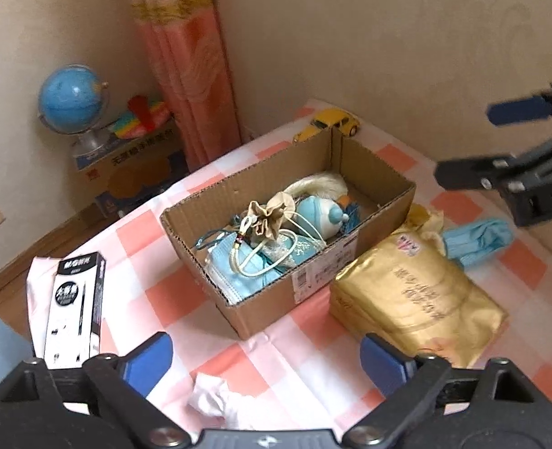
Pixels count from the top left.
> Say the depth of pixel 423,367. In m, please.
0.082
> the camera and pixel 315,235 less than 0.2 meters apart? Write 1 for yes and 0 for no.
0
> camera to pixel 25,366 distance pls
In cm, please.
7.0
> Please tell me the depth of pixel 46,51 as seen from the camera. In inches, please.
30.4
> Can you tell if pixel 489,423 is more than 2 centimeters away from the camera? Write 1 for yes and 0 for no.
1
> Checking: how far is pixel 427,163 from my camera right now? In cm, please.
44.2
